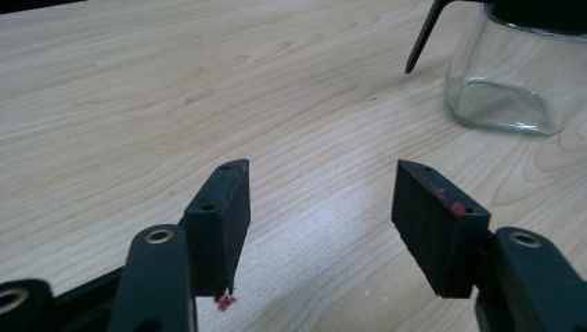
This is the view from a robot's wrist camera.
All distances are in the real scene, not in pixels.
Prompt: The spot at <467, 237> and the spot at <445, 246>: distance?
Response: 0.006 m

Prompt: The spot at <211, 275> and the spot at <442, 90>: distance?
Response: 0.348 m

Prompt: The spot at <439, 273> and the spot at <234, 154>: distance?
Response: 0.209 m

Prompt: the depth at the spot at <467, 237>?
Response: 0.073 m

